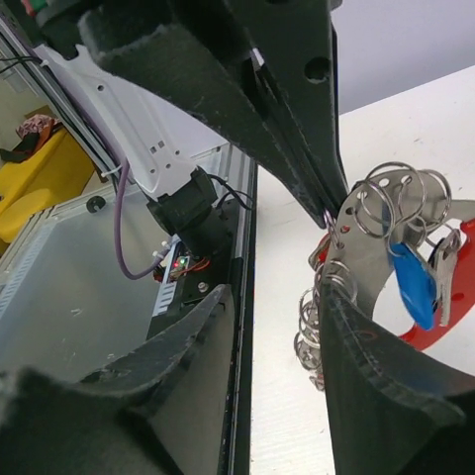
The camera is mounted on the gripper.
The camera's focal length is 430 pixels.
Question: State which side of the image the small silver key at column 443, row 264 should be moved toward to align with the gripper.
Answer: left

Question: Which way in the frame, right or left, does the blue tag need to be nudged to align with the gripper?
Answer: left

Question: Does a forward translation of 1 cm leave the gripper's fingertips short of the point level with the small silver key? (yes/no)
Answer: yes

